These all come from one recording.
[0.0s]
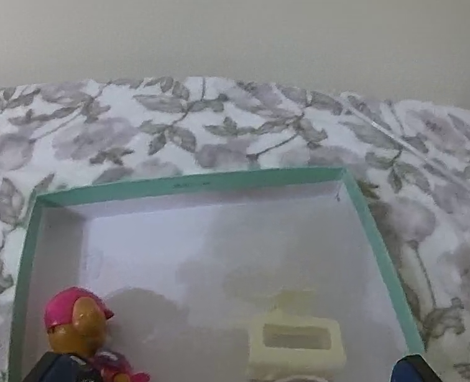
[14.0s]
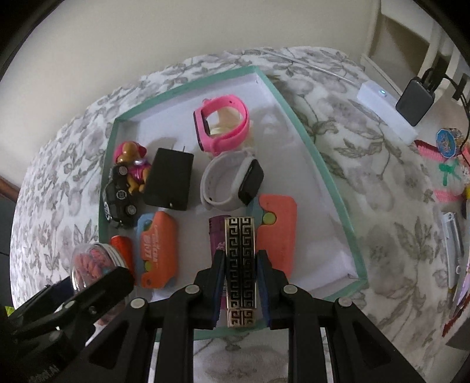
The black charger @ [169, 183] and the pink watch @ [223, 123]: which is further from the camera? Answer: pink watch
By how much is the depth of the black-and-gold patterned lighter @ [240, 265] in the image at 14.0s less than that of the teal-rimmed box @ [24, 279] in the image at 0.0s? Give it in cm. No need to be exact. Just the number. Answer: 9
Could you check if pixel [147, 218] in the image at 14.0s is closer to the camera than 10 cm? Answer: No
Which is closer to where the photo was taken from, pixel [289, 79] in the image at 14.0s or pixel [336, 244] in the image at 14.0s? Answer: pixel [336, 244] in the image at 14.0s
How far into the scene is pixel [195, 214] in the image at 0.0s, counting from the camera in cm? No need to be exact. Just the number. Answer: 27
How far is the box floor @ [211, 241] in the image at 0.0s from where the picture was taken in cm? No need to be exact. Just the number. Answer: 26
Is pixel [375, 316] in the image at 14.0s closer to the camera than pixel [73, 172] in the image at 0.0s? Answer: Yes
